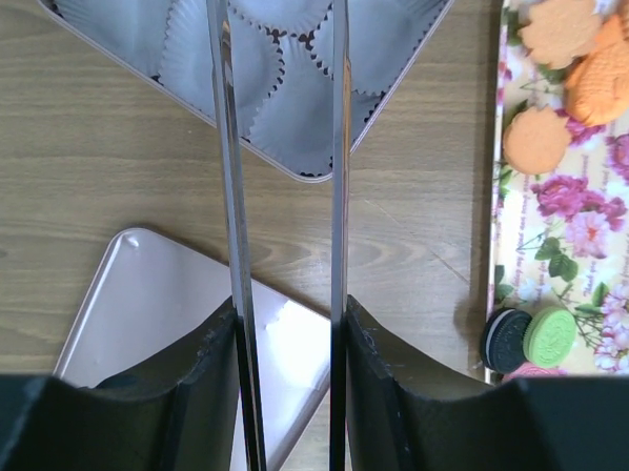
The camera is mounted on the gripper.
[request] How far in front of the end effector tip, along its axis, is the green cookie seen at (552, 330)? I need it in mm. A rough figure will do. Number only.
[reply] 57
[request] what depth is the black cookie seen at (501, 346) at
I need it in mm. A rough figure will do. Number only.
[reply] 274
[request] Is the floral tray seen at (560, 228) within a radius of 320 millimeters around the gripper fingertips?
[reply] Yes.
[request] Relative to the gripper, how far over to the left or right is the green cookie seen at (552, 330)? I need it in mm. A rough figure will do.
[reply] 179 to the right
[request] left or right of the gripper, the black cookie seen at (501, 346)?
[reply] right
